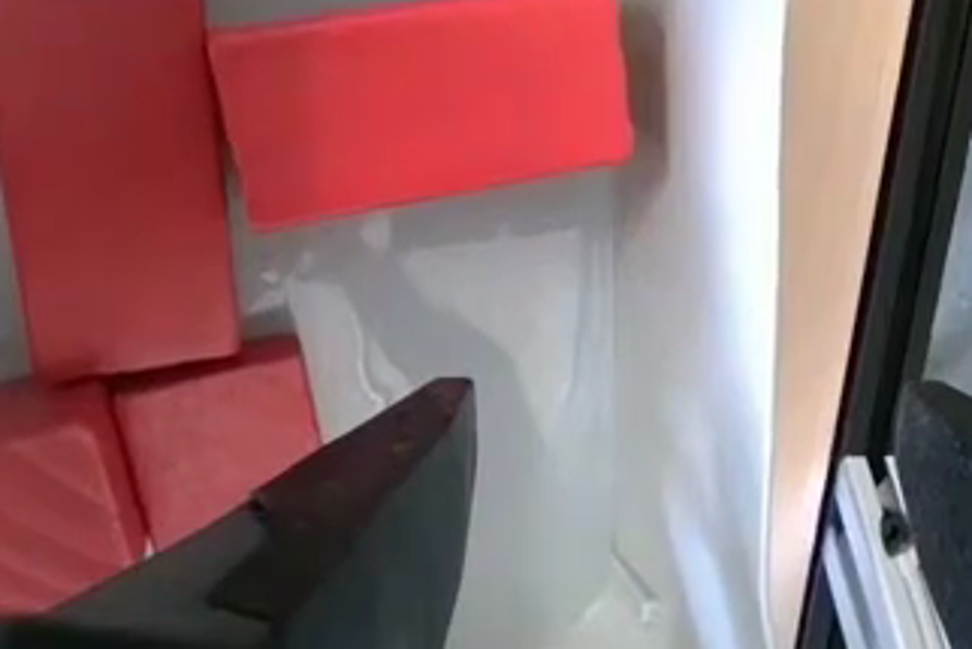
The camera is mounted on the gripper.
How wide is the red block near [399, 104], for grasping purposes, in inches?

1.2 in

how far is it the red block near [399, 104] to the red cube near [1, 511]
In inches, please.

3.3 in

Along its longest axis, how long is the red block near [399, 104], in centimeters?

6.1 cm

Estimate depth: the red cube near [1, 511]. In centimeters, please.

14.3 cm

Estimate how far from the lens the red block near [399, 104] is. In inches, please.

5.9 in

